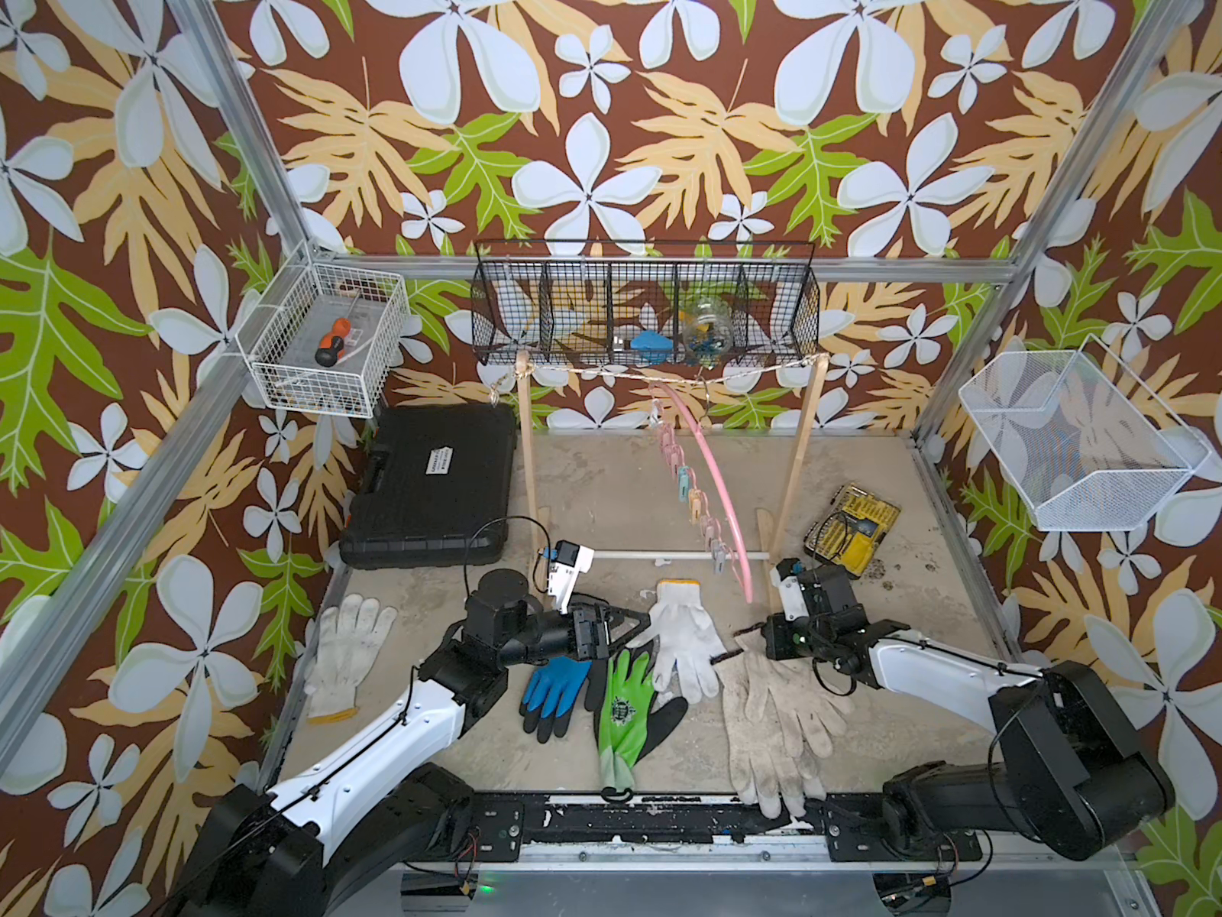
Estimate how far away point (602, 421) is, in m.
1.262
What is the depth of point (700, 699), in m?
0.868
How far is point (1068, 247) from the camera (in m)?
0.874
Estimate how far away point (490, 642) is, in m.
0.616
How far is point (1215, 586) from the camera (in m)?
0.637
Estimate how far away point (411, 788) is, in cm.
64.4
